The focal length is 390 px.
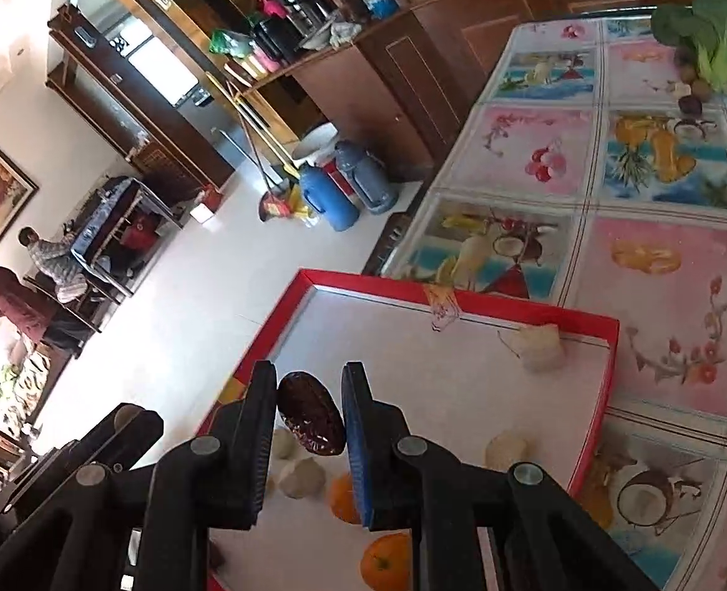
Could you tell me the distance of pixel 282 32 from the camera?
1.303 m

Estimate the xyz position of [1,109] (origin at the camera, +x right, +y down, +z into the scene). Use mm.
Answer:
(-4311, -2242, 2650)

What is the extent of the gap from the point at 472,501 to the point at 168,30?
2335mm

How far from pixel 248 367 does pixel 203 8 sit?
6.580 feet

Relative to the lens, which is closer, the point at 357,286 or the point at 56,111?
the point at 357,286

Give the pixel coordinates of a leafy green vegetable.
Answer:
(711, 38)

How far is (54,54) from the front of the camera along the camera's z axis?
258.4 cm

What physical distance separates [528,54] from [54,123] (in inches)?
205.64

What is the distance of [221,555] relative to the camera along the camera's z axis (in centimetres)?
21.4

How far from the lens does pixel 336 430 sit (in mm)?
113

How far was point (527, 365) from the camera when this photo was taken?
205 millimetres

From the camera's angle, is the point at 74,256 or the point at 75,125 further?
the point at 75,125

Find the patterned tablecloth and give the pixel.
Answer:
(668, 288)

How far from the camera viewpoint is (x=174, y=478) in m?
0.064

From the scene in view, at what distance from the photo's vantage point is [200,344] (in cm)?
193.5

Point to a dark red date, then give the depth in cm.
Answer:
(312,414), 11.2 cm

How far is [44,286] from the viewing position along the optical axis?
2.917 m

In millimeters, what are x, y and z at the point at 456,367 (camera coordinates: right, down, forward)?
(58, 44, 229)

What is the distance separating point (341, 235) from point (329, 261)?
0.157 m

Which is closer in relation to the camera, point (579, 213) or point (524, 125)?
point (579, 213)
